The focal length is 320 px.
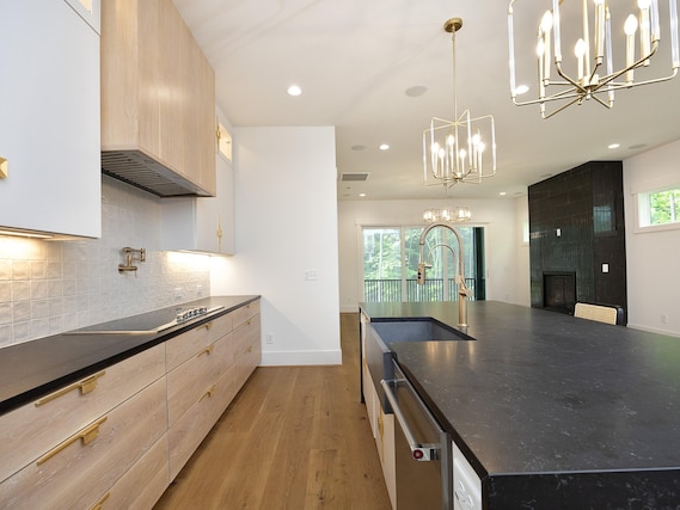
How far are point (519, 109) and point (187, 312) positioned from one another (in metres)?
3.89

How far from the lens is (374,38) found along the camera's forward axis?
2.32 m

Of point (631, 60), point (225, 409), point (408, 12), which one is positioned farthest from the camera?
point (225, 409)

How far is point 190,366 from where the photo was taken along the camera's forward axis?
1.82 m

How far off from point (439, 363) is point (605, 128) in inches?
190

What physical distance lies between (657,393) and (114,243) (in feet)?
8.24

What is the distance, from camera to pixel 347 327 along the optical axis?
20.7ft

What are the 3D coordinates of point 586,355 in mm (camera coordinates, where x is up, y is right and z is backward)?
(-332, 808, -1099)

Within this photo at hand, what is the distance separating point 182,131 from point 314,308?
2.37 m

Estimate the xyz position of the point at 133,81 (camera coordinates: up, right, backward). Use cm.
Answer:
(84, -101, -150)

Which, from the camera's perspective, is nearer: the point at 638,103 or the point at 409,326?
the point at 409,326

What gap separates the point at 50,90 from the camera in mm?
1158

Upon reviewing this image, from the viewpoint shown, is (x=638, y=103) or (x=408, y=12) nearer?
(x=408, y=12)

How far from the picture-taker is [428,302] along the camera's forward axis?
2627 mm

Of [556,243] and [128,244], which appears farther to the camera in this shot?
[556,243]

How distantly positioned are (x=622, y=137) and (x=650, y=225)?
1.69m

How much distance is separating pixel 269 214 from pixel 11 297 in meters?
2.57

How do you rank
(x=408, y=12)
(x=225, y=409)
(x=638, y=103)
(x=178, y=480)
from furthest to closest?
(x=638, y=103)
(x=225, y=409)
(x=408, y=12)
(x=178, y=480)

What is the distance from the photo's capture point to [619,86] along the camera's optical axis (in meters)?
1.41

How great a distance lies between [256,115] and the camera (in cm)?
343

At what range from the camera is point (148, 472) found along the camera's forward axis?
1377 mm

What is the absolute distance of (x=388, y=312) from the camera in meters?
2.13

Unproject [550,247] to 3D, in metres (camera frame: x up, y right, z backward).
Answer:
(0.15, 4.29, -6.79)
